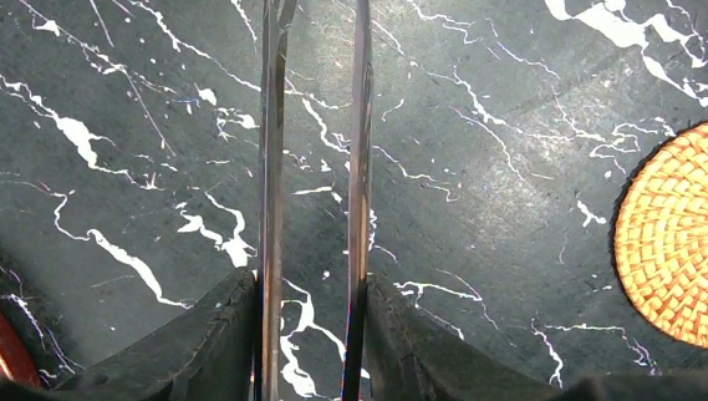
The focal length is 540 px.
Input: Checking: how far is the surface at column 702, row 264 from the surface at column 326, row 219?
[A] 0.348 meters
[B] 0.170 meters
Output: B
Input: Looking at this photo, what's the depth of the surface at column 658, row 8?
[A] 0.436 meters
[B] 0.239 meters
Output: B
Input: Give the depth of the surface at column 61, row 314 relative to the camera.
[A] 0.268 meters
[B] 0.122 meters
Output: A
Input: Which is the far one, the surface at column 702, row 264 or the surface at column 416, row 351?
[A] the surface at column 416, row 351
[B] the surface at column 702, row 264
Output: B
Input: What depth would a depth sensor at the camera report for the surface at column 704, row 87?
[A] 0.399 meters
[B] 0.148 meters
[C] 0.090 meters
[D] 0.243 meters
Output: D
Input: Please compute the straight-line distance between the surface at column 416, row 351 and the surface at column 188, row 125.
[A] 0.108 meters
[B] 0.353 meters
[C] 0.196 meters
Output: C
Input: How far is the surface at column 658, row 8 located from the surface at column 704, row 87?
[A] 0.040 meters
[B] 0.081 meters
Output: A
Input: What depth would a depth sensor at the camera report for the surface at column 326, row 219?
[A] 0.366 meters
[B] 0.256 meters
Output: B
